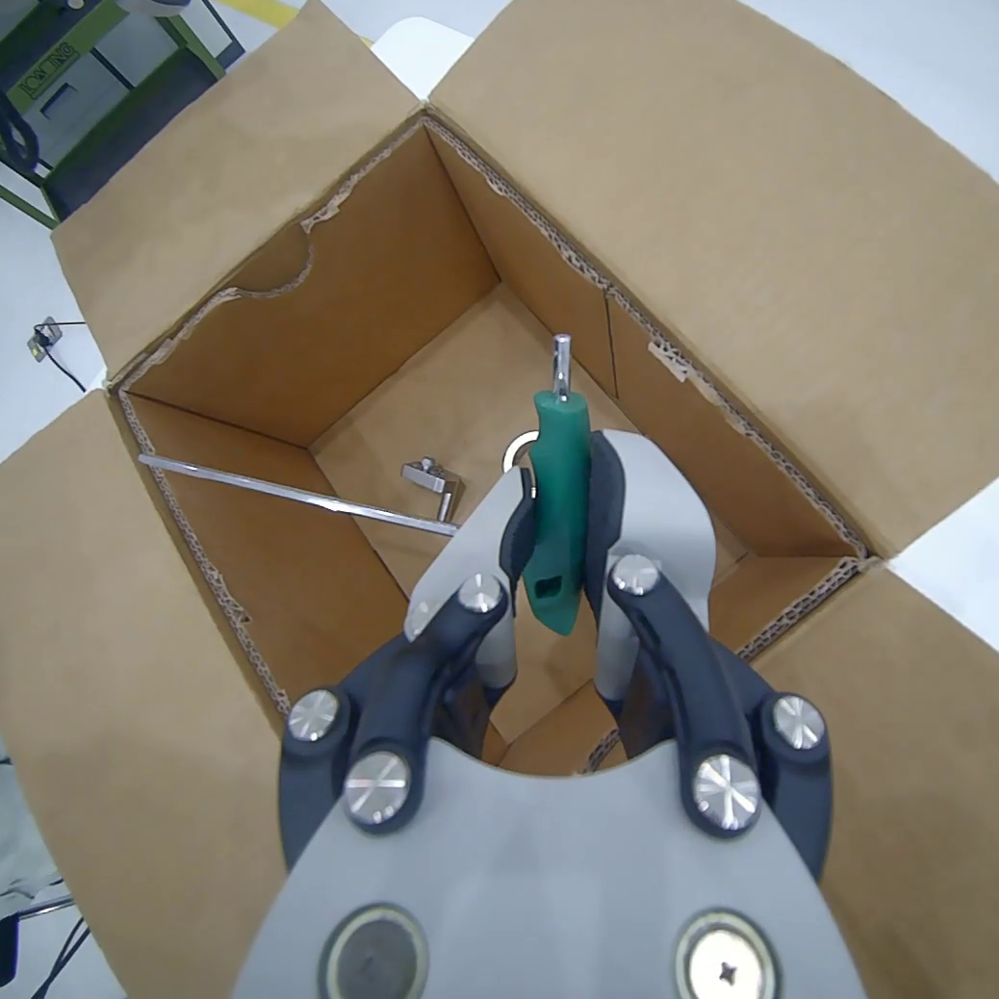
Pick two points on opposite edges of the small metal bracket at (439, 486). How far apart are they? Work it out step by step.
Real span ≈ 4.5 cm
Opposite edges: (418, 460), (455, 506)
Span in pixels = √((455 - 418)² + (506 - 460)²) = 59 px
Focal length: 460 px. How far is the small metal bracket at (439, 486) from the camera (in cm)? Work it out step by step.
Distance = focal length · real span / span in pixels = 460 · 4.5 / 59 = 35.1 cm
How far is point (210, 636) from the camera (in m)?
0.20
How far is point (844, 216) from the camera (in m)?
0.16
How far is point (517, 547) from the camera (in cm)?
10.4
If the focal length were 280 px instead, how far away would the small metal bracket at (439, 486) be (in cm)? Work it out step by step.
Distance = focal length · real span / span in pixels = 280 · 4.5 / 59 = 21.4 cm
